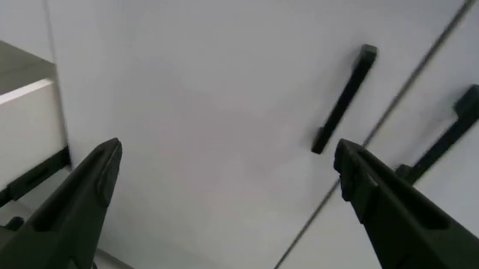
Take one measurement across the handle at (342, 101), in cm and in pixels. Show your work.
Physical size ≈ 10.1 cm
Edge pixels: (316, 154), (371, 46)
Size in pixels = √((371 - 316)² + (154 - 46)²) = 121 px
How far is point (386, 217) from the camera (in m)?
0.090
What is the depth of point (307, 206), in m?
0.334
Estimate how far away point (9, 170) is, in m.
0.412
